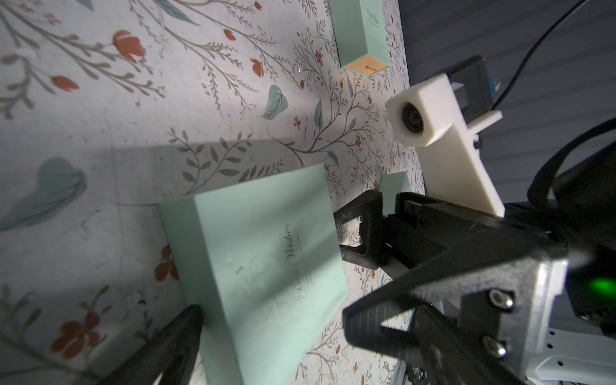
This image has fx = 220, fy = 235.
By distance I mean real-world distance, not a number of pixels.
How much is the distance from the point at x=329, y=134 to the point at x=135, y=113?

16.9 cm

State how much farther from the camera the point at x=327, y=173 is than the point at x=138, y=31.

12.0 cm

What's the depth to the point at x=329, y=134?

22.9 cm

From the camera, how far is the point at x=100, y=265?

8.3 cm

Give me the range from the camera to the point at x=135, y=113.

9.6 cm

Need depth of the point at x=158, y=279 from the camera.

9.7 cm

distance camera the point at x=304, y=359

16.9 cm

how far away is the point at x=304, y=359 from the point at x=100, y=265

15.0 cm

